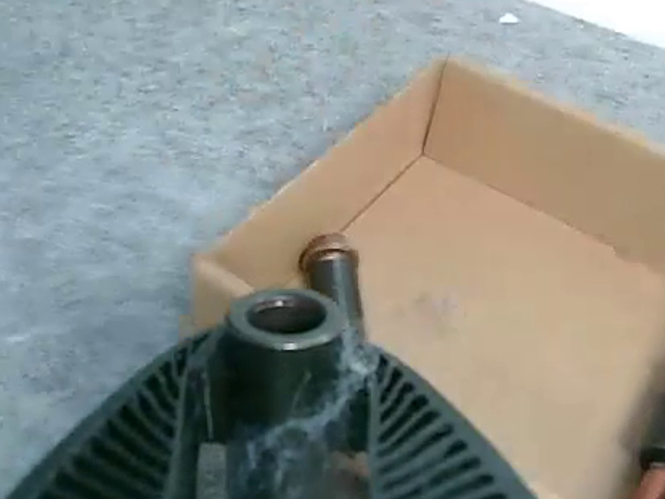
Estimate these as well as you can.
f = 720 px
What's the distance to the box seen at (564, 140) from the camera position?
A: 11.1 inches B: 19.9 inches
A
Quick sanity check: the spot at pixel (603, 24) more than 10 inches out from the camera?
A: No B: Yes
B
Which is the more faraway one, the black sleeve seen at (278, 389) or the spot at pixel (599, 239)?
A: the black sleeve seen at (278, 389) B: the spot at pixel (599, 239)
B
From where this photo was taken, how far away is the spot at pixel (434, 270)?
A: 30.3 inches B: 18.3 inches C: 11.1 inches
C
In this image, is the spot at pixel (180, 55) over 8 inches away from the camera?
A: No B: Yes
B
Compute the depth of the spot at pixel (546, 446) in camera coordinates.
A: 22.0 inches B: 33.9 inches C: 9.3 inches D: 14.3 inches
C
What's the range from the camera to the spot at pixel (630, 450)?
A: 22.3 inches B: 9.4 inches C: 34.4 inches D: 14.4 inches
B
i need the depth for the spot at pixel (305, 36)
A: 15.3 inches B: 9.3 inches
A
